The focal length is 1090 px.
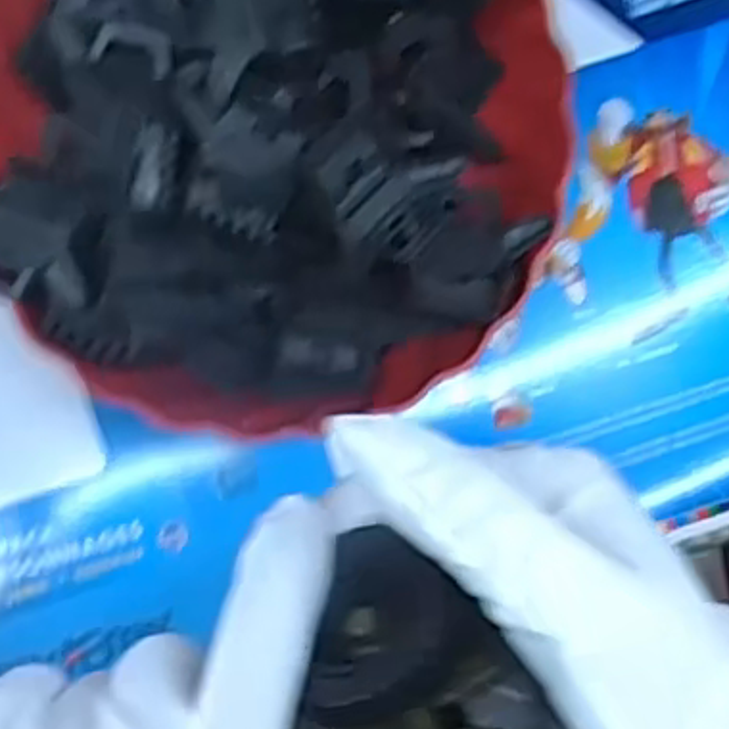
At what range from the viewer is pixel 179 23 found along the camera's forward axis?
17.05 inches

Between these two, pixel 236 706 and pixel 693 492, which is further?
pixel 693 492

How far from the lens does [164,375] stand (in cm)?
45.3

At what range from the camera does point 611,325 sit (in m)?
0.51

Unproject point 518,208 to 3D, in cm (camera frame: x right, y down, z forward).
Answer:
(6.3, -6.4, 46.7)

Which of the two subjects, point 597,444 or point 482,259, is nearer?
point 482,259

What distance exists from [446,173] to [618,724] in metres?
0.28

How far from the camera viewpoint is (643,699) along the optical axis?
0.21 m

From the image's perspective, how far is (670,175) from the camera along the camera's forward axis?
1.663 ft

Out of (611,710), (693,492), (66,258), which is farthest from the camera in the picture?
(693,492)

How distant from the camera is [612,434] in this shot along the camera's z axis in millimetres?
505

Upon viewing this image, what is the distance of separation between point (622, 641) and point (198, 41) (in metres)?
0.31

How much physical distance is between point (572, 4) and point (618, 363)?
16.1 centimetres

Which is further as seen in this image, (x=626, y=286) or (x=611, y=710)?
(x=626, y=286)

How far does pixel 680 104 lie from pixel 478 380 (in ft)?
0.49

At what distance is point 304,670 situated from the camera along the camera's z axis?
22.3cm

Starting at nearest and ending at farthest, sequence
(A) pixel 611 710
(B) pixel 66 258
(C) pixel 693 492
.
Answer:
(A) pixel 611 710
(B) pixel 66 258
(C) pixel 693 492

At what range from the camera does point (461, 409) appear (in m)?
0.50

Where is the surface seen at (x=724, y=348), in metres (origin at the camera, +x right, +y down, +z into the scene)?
(0.162, -0.006, 0.508)

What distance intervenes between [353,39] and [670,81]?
14.8 centimetres

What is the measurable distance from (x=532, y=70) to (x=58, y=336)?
22.4cm

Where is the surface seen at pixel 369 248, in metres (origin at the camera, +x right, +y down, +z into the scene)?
(0.001, -0.044, 0.434)

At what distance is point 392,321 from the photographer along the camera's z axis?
17.85 inches
